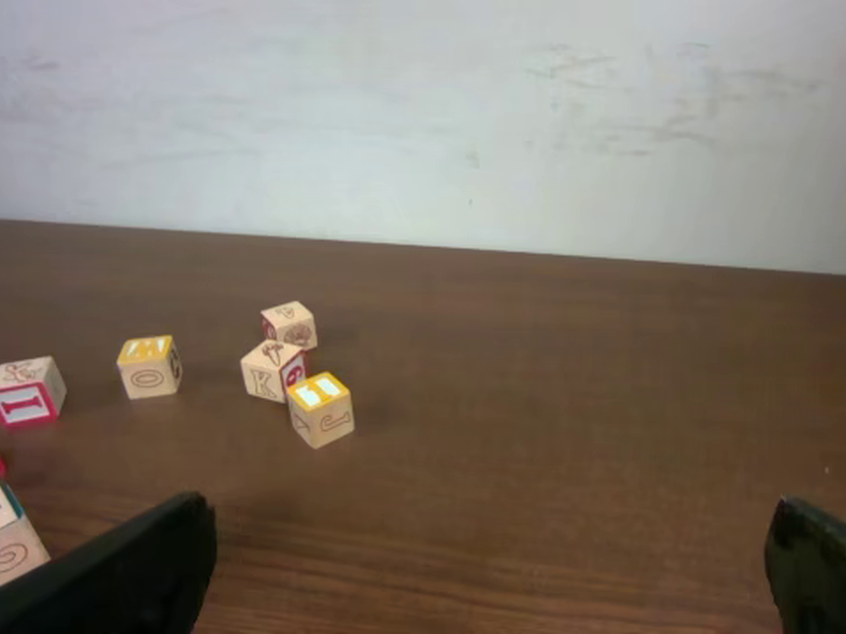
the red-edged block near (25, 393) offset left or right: 297 mm left.
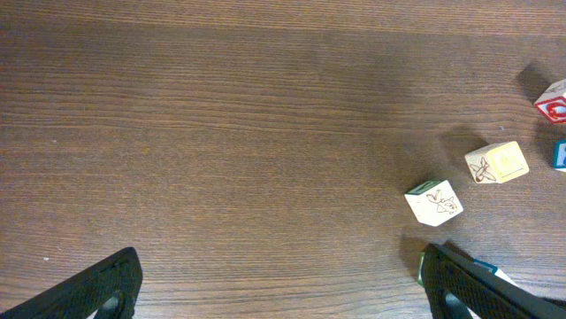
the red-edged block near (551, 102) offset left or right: 258 mm right.
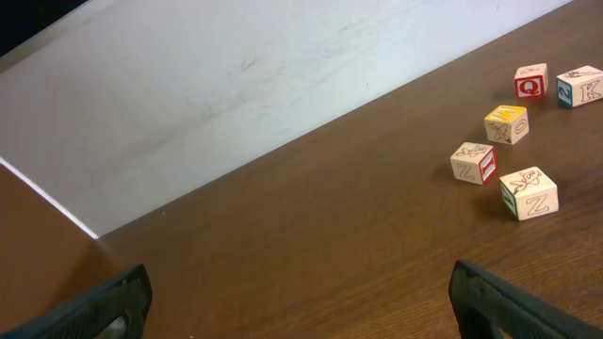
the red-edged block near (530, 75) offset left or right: 285 mm right.
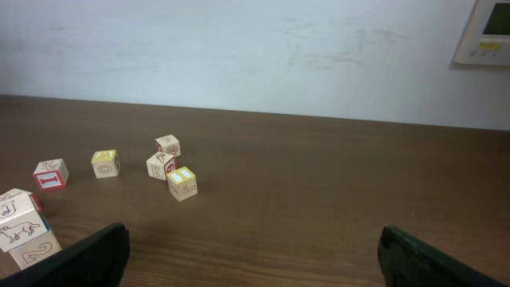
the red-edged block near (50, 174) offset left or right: 290 mm left.
